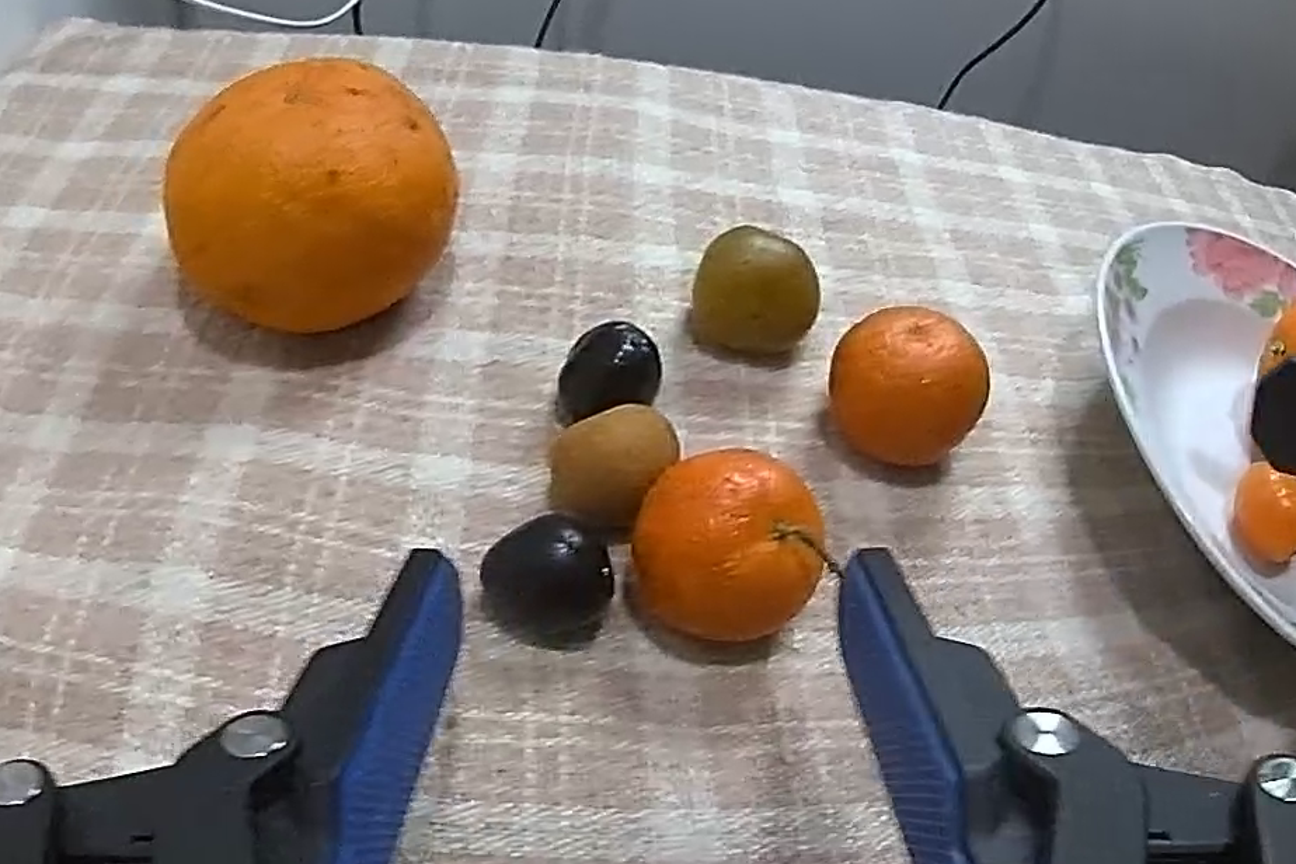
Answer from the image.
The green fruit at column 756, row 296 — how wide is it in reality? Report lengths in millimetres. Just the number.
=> 32
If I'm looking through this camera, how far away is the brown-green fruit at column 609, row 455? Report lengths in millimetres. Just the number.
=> 172
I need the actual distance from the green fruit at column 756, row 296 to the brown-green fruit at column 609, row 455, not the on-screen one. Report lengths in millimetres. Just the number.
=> 61
